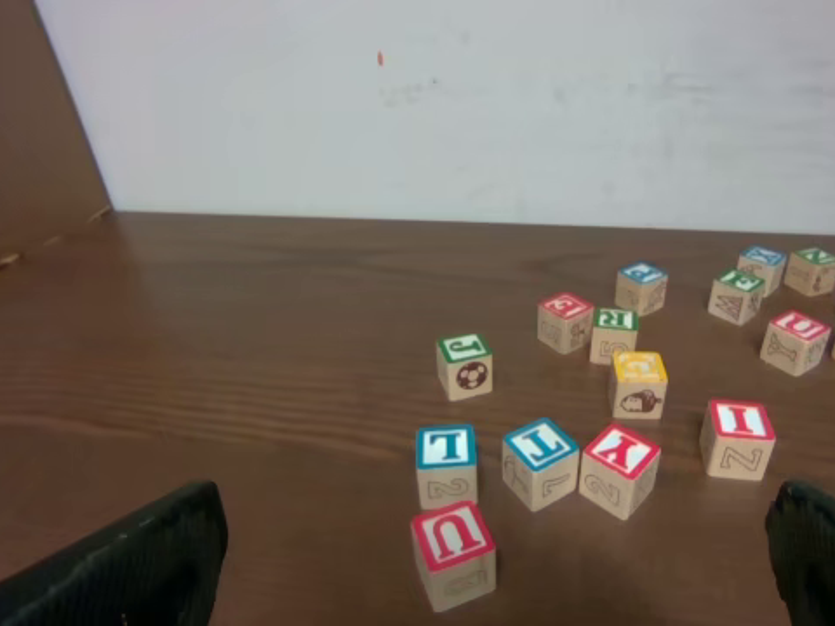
Prompt: Do you know how far the fingertips are from the cube @ (x=451, y=539) (millimetres)? Format: JSON
Response: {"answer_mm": 164}

Prompt: What's the approach distance from the fingertips to the block @ (x=541, y=449) (millimetres)? Format: JSON
Response: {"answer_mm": 159}

